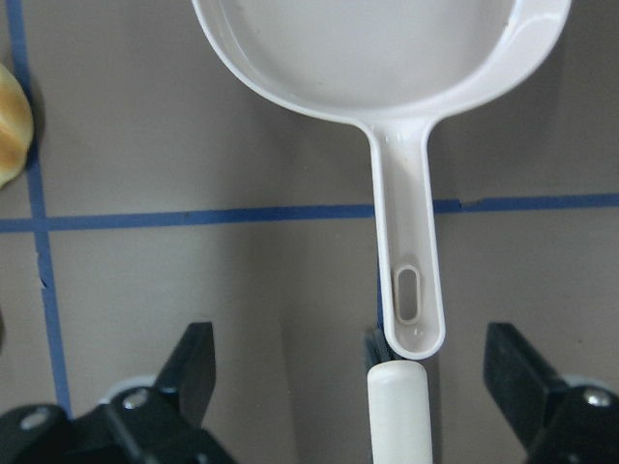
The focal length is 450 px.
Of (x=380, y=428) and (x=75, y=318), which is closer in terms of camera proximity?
(x=380, y=428)

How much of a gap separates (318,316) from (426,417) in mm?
99

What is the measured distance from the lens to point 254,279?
0.326 meters

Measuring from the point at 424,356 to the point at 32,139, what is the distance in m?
0.285

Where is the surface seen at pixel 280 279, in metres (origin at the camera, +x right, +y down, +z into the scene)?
(-0.027, 0.036, 0.327)

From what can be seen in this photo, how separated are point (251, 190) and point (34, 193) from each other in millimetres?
148

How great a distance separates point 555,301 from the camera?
33.8cm

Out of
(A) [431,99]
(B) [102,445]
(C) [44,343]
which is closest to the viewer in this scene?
(B) [102,445]

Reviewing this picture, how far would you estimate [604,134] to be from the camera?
12.53 inches

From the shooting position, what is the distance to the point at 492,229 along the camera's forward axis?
0.327 metres

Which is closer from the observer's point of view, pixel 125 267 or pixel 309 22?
pixel 309 22

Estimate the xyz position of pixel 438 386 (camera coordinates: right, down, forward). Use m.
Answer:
(0.092, 0.119, 0.346)

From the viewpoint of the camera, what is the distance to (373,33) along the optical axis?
301 millimetres

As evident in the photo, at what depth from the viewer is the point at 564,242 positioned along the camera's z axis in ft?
1.085

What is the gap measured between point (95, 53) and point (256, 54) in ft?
0.347

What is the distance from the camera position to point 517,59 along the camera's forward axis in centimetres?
28.2

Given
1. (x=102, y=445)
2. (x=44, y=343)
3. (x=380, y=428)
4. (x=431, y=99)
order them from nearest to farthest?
1. (x=102, y=445)
2. (x=380, y=428)
3. (x=431, y=99)
4. (x=44, y=343)

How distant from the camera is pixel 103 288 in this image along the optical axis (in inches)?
12.70

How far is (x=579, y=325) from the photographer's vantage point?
0.342 meters

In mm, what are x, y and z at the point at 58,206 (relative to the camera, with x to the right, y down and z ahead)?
(-179, -16, 311)

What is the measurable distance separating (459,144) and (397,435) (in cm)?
19.8

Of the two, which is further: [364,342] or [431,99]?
[364,342]

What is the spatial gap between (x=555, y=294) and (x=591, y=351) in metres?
0.057
